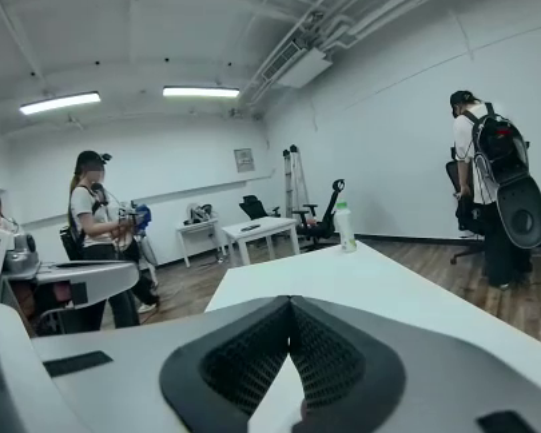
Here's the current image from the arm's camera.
The estimated depth of the spot at x=217, y=281 from the camera is 289 centimeters.
The estimated depth of the spot at x=269, y=90 from the camera is 386 centimeters.
The estimated depth of the spot at x=398, y=279 from the camera is 50 centimeters.
The estimated depth of the spot at x=114, y=179 from the camera is 340 centimeters.
